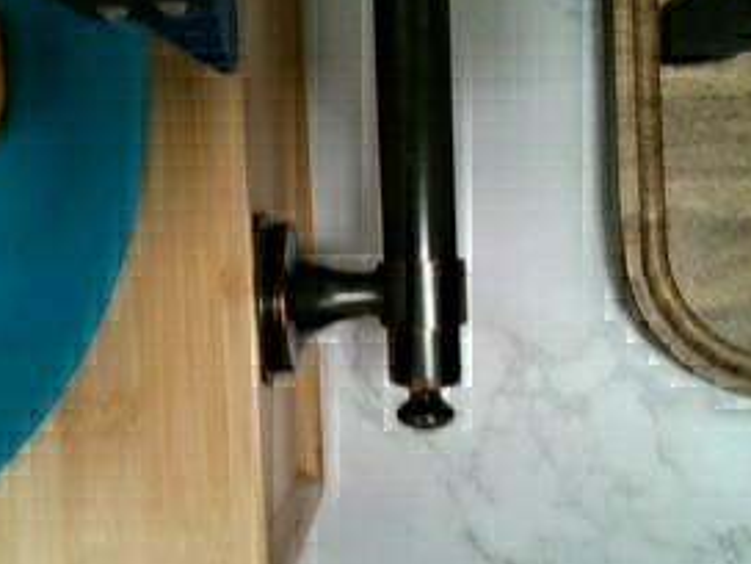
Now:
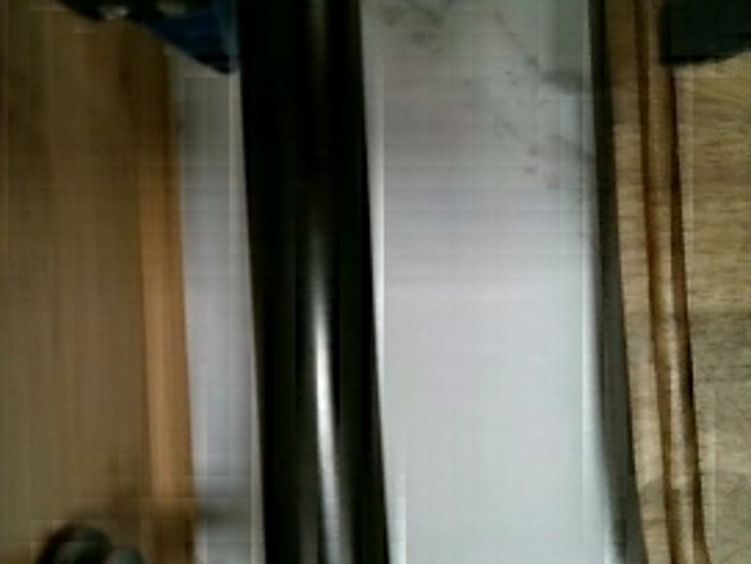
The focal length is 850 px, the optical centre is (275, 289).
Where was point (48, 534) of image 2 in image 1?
[255, 207]
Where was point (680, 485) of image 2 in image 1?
[651, 219]
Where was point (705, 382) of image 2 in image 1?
[671, 146]
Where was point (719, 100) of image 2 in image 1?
out of view
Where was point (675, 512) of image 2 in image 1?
[647, 237]
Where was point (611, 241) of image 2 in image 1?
[609, 52]
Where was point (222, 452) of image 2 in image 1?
[332, 213]
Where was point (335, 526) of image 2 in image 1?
[426, 196]
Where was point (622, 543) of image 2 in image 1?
[612, 267]
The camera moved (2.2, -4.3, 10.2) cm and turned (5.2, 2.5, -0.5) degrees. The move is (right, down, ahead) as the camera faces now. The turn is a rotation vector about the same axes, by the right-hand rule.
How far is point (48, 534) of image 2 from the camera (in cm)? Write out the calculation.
In image 1: (255, 207)
Lens distortion: small
Without the rotation = (255, 207) rotated by (-5.2, -2.5, 0.5) degrees = (218, 284)
Shift in y = 284 - 534 = -250 px
Pixels from centre = 284 - 289 = -5 px
Depth = (focal length * move down - pixels from centre * move ahead) / shift = (850 * (-4.3) - (-5) * 10.2) / (-250) = (-3655 - (-51)) / (-250) = -3604 / (-250) = 14.4 cm
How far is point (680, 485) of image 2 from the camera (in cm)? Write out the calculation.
In image 1: (651, 219)
Lens distortion: small
Without the rotation = (651, 219) rotated by (-5.2, -2.5, 0.5) degrees = (607, 300)
Shift in y = 300 - 485 = -185 px
Pixels from centre = 300 - 289 = 11 px
Depth = (focal length * move down - pixels from centre * move ahead) / shift = (850 * (-4.3) - 11 * 10.2) / (-185) = (-3655 - 112.2) / (-185) = -3767.2 / (-185) = 20.4 cm
